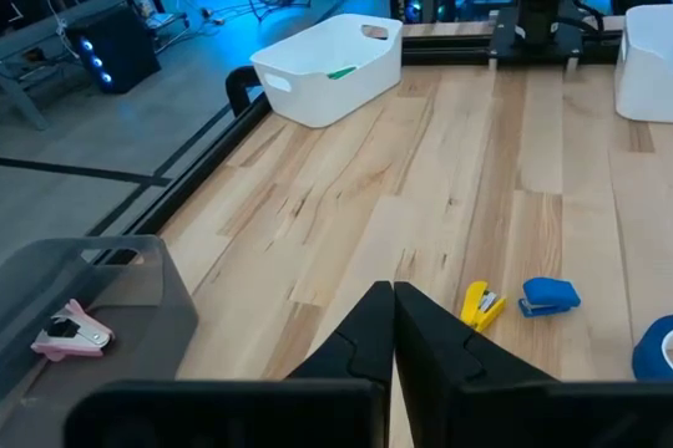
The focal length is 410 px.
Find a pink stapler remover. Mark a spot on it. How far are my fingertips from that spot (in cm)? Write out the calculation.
Where the fingertips would meet: pixel (394, 298), depth ≈ 11.0 cm
Pink stapler remover: pixel (75, 335), depth ≈ 32.6 cm
Forward = object depth - fingertip depth = 32.6 - 11.0 = 21.6 cm
Right of the fingertips ≈ -24.0 cm
Down from the fingertips ≈ 6.9 cm
Straight-line distance = √(forward² + right² + down²) = √(21.6² + (-24.0)² + 6.9²) = 33.0 cm
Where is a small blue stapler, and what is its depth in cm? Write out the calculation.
Location: (551, 296)
Opposite edges: (546, 277), (551, 314)
Apparent size = √((551 - 546)² + (314 - 277)²) = 37 px
True size ≈ 2.7 cm
Distance = focal length × true size / apparent size = 410 × 2.7 / 37 = 29.9 cm
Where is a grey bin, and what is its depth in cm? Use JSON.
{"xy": [18, 391], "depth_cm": 31.2}
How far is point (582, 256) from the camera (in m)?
0.333
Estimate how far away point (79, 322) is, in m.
0.331
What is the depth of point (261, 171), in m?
0.499
